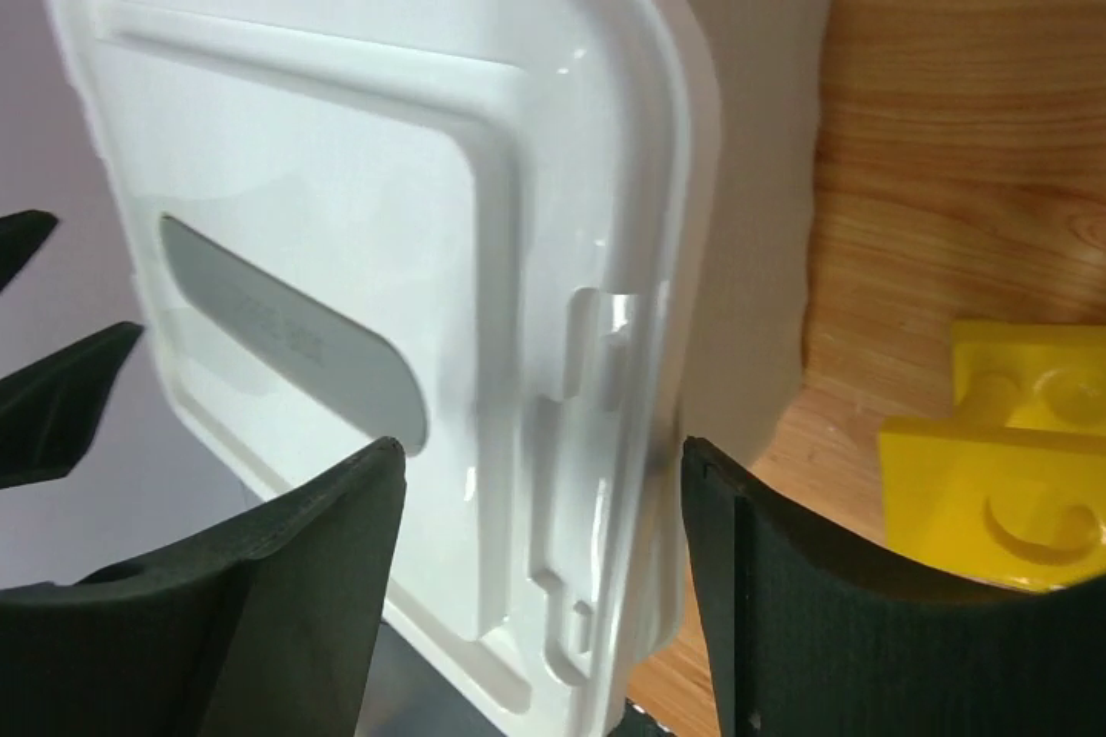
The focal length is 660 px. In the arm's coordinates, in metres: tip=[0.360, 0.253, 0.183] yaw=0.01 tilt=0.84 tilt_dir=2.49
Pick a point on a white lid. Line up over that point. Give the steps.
White lid: at (413, 169)
Going straight down, the gripper lands at: (547, 448)
Error right in the image ≈ -0.028 m
Error up in the image ≈ 0.060 m
Image right, in the arm's axes = (cos(yaw), sin(yaw)) = (cos(0.01), sin(0.01)) = (1.000, 0.010)
Image up, in the arm's axes = (-sin(yaw), cos(yaw)) = (-0.010, 1.000)
Move = error right × image right + error up × image up = -0.028 × (1.000, 0.010) + 0.060 × (-0.010, 1.000) = (-0.029, 0.060) m
Target = tip + move = (0.360, 0.253) + (-0.029, 0.060) = (0.331, 0.313) m
Distance to move = √((-0.029)² + 0.060²) = 0.067 m
Lined up to begin with (within 0.02 m)? 0.067 ≥ 0.02, so no
